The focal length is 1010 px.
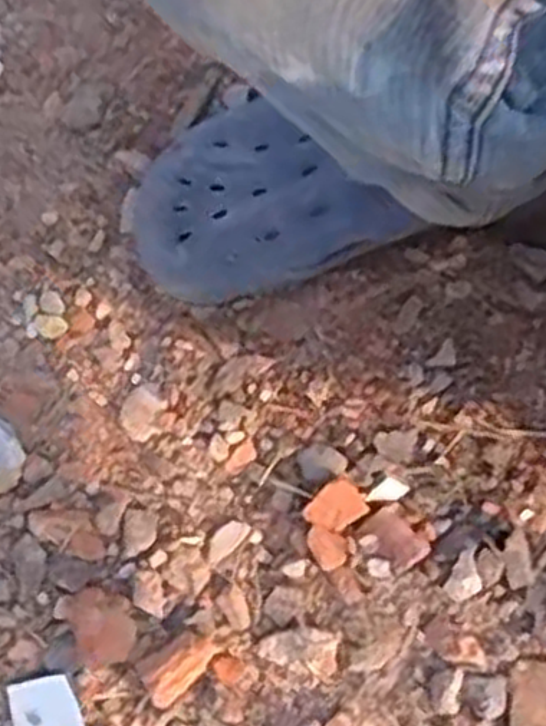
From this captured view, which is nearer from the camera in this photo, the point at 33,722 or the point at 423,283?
the point at 33,722

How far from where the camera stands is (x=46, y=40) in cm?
68.6

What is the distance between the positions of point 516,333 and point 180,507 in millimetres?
213

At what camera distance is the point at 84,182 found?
64.1 cm

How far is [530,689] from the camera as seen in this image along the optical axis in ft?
1.690

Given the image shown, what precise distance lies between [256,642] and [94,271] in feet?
0.794

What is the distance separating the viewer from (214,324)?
59.6 centimetres

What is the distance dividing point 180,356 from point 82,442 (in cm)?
7.6

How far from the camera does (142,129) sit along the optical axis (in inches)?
25.70

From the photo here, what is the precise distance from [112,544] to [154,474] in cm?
5.0

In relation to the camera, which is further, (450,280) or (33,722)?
(450,280)

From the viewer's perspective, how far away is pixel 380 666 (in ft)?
1.739

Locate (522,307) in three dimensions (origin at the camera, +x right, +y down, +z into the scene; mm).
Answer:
(139, -30, 593)

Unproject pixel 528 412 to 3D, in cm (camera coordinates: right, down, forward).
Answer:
(13.9, 2.9, 57.3)

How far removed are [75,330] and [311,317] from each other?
5.49 inches

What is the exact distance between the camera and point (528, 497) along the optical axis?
0.549 meters

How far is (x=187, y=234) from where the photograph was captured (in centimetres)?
56.8

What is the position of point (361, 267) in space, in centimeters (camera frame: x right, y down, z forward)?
(4.9, -5.3, 59.2)

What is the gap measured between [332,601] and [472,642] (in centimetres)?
7.5

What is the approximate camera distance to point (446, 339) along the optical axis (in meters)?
0.587
